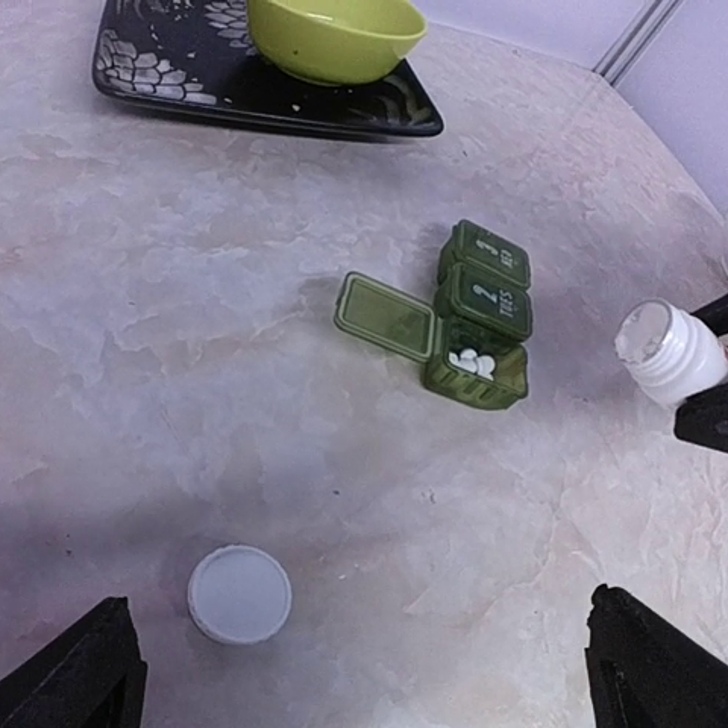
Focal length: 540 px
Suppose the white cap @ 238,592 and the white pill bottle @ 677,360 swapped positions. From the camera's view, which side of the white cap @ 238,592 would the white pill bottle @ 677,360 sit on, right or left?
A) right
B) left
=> B) left
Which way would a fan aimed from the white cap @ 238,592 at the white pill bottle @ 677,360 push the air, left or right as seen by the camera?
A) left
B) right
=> B) right
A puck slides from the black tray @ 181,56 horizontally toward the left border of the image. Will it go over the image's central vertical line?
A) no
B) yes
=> A) no
